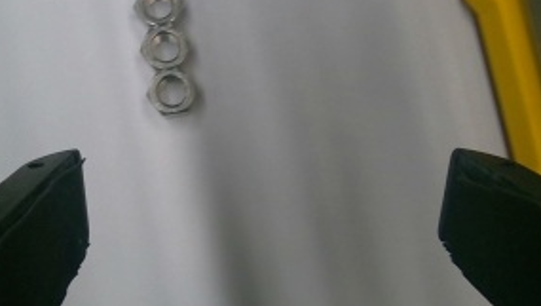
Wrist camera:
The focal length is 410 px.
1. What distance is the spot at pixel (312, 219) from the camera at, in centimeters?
Depth: 20.5 centimeters.
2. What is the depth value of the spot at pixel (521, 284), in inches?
Roughly 3.0 inches from the viewpoint.
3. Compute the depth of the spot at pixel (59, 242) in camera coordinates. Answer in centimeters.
The camera is 7.7 centimeters from the spot at pixel (59, 242).
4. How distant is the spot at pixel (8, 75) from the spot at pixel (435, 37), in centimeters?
Estimated: 21.3 centimeters.
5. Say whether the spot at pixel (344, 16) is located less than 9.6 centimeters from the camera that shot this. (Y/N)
N.
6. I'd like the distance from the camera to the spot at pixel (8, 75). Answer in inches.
I'd estimate 7.2 inches.
